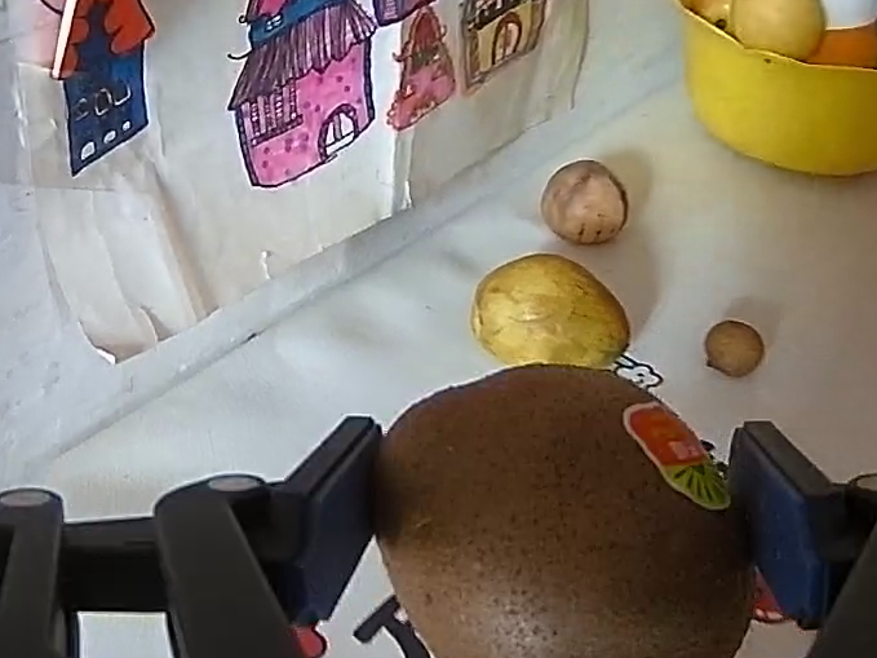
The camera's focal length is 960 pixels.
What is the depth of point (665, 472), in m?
0.128
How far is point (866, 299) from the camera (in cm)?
51.5
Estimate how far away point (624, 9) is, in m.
0.635
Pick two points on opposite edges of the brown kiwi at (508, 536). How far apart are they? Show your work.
True size ≈ 5.1 cm
Endpoints: (380, 542), (743, 527)
Size in the image = √((743 − 380)² + (542 − 527)²) = 363 px
